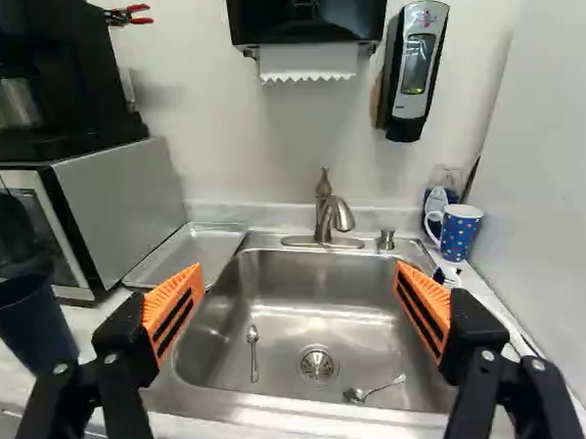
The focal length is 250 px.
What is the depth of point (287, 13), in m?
0.44
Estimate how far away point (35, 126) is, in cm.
54.1
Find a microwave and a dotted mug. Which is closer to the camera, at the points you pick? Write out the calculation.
Microwave: at (75, 219), depth ≈ 46.1 cm
Dotted mug: at (461, 219), depth ≈ 61.6 cm
Comparison: 46.1 < 61.6
Closer: microwave
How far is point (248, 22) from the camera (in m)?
0.45
